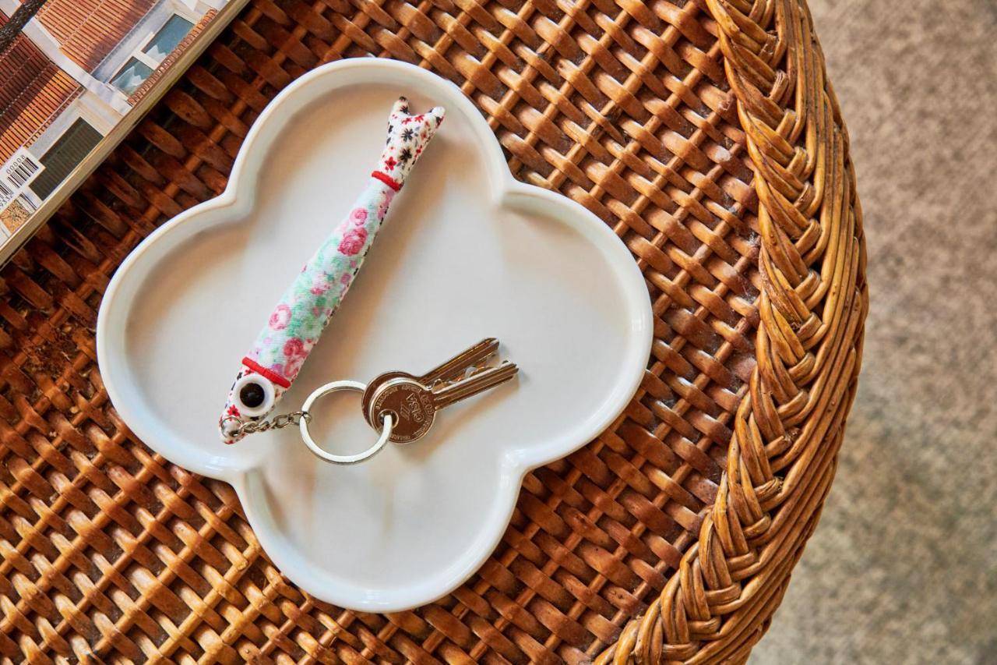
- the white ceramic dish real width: 0.189 m
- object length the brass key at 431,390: 0.051 m
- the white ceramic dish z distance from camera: 0.412 m
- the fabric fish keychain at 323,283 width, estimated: 0.016 m
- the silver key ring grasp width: 0.029 m
